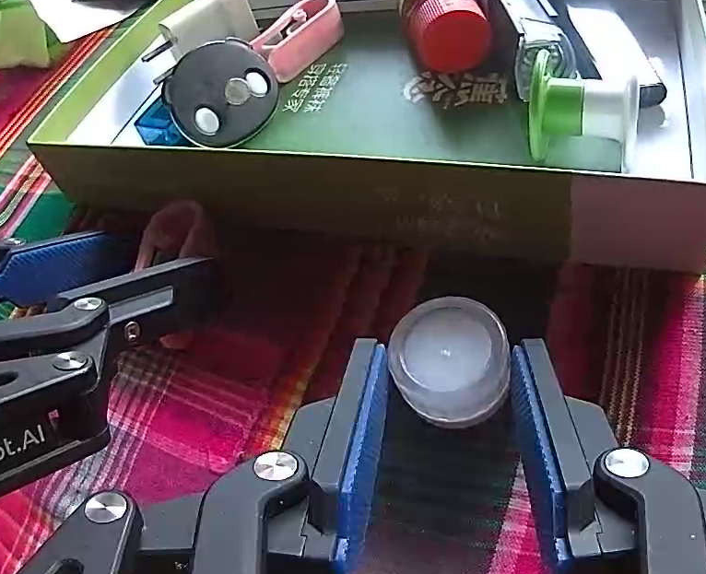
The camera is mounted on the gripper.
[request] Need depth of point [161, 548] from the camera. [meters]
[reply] Close to 0.07 meters.
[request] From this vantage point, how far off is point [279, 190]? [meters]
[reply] Close to 0.16 meters.
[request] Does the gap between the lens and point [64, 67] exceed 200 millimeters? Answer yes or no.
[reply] yes
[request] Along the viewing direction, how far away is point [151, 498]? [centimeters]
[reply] That's 14 centimeters.
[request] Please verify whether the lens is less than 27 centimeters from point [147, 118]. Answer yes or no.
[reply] yes
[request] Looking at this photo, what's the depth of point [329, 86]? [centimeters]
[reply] Somewhere near 22 centimeters.
